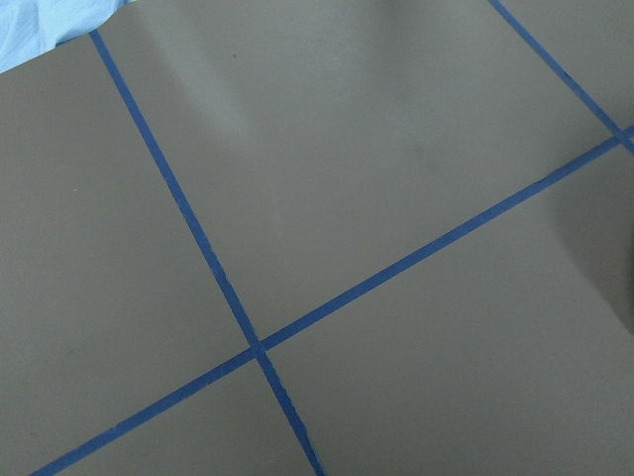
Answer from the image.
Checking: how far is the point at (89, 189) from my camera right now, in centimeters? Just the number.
44.8
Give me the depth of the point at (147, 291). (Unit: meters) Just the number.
0.415
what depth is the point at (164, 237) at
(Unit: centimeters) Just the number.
43.0
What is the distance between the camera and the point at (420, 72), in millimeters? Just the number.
478
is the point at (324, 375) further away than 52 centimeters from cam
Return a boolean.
false
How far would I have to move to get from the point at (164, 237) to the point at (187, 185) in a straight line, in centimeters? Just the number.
5.5
